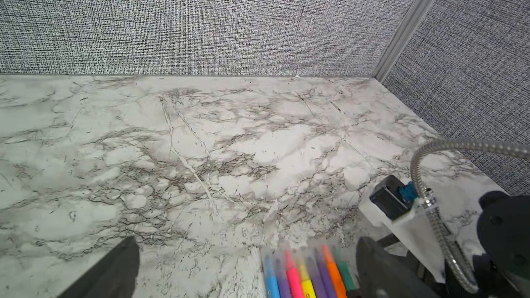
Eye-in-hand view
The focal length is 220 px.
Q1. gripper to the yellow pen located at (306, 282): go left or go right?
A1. right

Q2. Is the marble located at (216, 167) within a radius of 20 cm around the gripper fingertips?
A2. no

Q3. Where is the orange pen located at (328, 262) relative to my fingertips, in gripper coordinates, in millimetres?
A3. 125 mm right, then 244 mm down, then 147 mm forward

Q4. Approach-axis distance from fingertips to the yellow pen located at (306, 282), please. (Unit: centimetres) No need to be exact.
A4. 12 cm

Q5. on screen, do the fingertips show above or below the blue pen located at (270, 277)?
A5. above

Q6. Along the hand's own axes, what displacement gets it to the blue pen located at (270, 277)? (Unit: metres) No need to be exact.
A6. 0.03 m right, then 0.23 m down, then 0.12 m forward

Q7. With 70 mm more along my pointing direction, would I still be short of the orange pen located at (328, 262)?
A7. yes

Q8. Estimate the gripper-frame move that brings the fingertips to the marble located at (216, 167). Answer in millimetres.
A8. 53 mm left, then 178 mm down, then 274 mm forward

